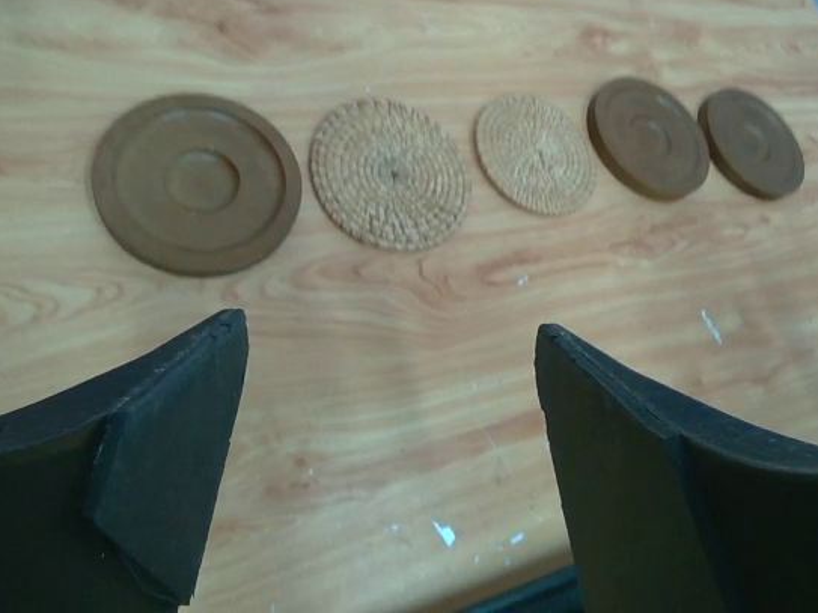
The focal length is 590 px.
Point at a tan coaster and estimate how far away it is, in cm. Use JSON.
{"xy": [390, 179], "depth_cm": 36.8}
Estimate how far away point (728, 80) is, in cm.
54.9
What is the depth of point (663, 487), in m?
0.077
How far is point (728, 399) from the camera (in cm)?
40.1
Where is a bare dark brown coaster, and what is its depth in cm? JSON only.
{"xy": [755, 152], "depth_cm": 50.5}
